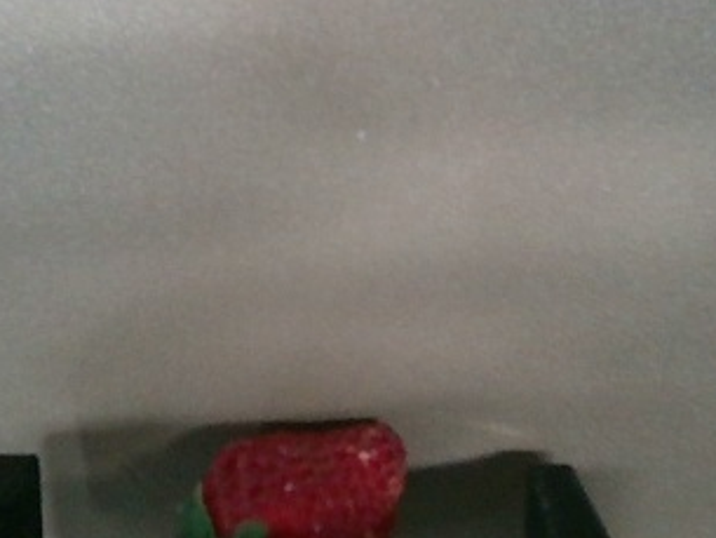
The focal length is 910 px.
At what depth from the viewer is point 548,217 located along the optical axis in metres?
0.14

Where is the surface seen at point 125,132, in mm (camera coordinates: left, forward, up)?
(35, 136, 21)

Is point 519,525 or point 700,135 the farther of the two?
point 519,525

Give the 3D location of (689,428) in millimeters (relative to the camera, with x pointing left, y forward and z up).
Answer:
(-53, 150, -25)

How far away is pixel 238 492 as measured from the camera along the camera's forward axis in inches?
5.36

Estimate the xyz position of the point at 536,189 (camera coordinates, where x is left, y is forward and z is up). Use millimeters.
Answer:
(-27, 138, 12)

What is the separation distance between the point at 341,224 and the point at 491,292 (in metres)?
0.03

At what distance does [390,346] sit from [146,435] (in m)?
0.04

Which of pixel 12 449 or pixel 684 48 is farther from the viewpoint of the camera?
pixel 12 449

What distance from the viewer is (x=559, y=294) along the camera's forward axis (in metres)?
0.14

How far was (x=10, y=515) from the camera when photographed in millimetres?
143

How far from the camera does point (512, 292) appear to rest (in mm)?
143

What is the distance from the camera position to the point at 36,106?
0.14m

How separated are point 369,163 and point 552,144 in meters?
0.03

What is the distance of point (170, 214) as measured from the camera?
0.14 metres

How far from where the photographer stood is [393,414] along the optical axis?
0.15 metres

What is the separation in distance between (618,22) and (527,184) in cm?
2.7

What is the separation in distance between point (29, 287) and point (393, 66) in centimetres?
6.7

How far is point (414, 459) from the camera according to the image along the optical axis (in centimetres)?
15.2

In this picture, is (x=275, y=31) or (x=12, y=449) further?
(x=12, y=449)

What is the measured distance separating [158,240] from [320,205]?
0.085 ft
